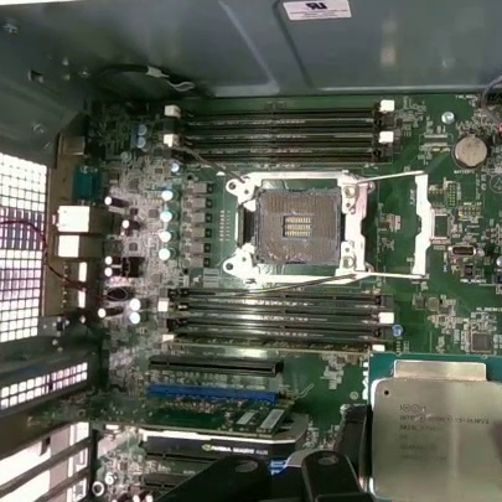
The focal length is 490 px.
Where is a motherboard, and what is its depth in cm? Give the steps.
Pixel: (451, 238)
Endpoints: (81, 312), (501, 301)
Apparent size = sqrt((501 - 81)**2 + (312 - 301)**2) = 420 px
Actual size ~ 27.9 cm
Depth = focal length * actual size / apparent size = 490 * 27.9 / 420 = 32.5 cm
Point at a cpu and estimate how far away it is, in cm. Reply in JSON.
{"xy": [441, 439], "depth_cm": 13.9}
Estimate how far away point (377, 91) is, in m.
0.314
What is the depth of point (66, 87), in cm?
29.0
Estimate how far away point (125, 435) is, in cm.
33.3
